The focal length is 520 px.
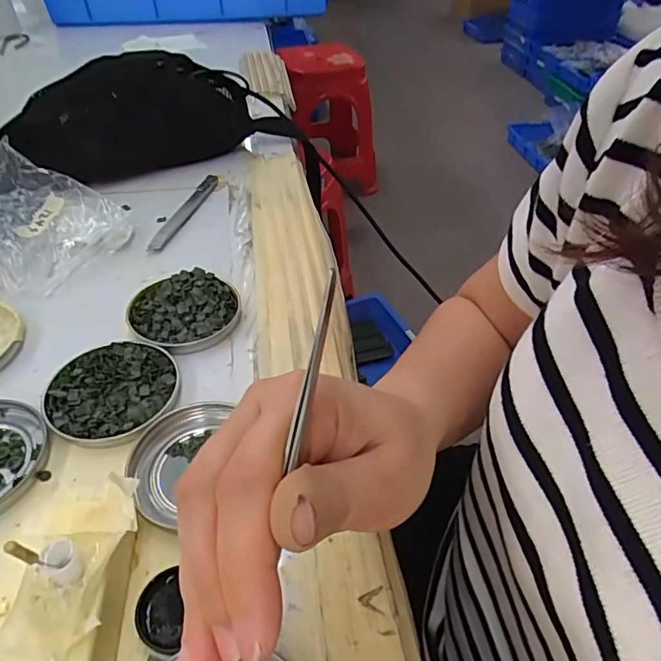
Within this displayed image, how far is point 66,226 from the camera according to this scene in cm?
42.8

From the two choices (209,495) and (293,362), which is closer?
(209,495)

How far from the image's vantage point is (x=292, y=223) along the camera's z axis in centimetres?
47.4

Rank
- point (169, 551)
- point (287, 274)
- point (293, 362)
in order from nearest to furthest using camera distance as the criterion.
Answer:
point (169, 551)
point (293, 362)
point (287, 274)

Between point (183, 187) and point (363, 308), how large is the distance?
0.826m

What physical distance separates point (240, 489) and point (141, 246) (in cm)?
34.5

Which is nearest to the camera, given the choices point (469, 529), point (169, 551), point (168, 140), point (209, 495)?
point (209, 495)

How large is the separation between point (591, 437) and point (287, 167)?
44.7 cm

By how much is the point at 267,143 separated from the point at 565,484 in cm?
51.3

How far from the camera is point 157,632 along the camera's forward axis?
23.0 cm

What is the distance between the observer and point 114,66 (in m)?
0.497

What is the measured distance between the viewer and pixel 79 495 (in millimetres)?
242

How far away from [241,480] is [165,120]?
0.516 m

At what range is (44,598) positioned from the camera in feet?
0.691

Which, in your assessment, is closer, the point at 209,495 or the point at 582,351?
the point at 209,495

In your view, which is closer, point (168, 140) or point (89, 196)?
point (89, 196)

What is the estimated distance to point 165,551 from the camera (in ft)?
0.841

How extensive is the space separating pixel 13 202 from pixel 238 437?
0.395 m

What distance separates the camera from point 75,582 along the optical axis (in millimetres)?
214

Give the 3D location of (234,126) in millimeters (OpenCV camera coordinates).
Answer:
(-114, -241, 614)

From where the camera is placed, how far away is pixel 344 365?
384 mm

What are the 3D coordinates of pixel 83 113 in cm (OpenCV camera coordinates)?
(-25.4, -22.3, 53.3)

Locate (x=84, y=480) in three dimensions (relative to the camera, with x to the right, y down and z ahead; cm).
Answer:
(-13.6, 8.3, 28.7)
